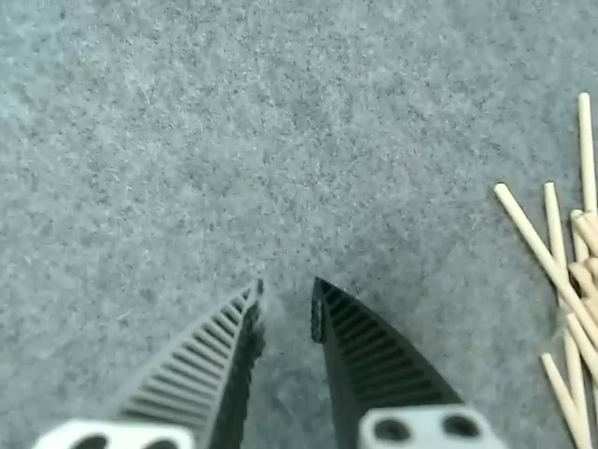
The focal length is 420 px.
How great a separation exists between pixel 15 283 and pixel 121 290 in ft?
0.110

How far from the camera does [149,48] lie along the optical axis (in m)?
0.172

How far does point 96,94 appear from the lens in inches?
6.40

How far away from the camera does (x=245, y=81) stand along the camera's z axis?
180mm

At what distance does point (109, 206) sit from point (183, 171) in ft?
0.098

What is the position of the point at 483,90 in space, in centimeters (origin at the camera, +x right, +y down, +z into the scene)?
(9.5, -6.9, 21.6)

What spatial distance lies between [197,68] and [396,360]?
0.141 m

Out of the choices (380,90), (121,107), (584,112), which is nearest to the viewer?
(121,107)

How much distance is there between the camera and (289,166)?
17.9cm

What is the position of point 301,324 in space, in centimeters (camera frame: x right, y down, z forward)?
(0.2, 3.9, 16.9)

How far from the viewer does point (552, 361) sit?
19.7 cm

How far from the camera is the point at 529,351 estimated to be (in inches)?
7.75

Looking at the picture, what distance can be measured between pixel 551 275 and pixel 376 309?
3.66 inches

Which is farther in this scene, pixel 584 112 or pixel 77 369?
pixel 584 112

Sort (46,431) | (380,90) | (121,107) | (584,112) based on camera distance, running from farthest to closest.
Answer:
(584,112) → (380,90) → (121,107) → (46,431)

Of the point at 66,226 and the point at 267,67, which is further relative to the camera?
the point at 267,67

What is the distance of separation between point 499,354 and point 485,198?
72 millimetres

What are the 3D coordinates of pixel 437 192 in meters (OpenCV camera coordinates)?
(0.066, -0.016, 0.197)

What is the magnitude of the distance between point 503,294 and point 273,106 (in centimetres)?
13.6

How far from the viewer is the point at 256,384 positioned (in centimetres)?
16.0

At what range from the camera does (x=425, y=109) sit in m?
0.204

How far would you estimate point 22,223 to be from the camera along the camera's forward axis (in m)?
0.148

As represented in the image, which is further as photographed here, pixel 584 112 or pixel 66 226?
pixel 584 112
